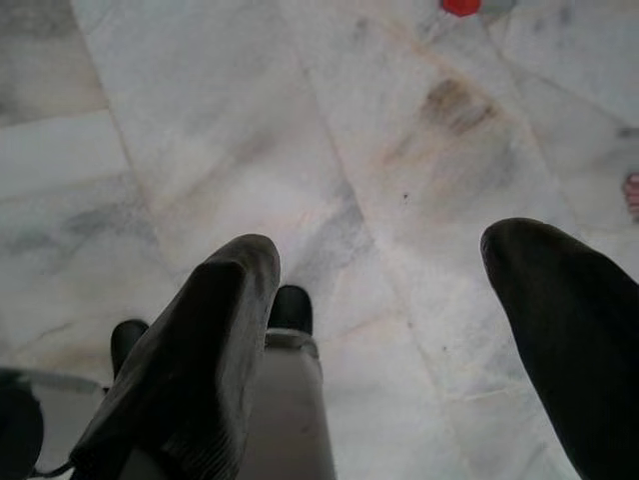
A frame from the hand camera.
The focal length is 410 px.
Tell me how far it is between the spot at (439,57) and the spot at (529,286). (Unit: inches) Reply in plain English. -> Approximately 27.3 inches.
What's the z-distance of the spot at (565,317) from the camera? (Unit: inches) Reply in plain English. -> Looks like 2.8 inches.
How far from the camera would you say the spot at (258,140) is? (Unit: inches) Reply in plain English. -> It's about 25.9 inches away.
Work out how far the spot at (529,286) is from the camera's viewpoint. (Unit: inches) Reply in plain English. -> Maybe 3.2 inches.
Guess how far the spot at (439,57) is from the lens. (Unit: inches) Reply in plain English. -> Estimated at 26.6 inches.
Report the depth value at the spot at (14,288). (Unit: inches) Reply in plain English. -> 24.9 inches, roughly.
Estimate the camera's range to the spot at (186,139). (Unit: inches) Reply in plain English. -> The spot at (186,139) sits about 25.8 inches away.
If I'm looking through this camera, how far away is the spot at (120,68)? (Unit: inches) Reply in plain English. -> Its depth is about 26.1 inches.
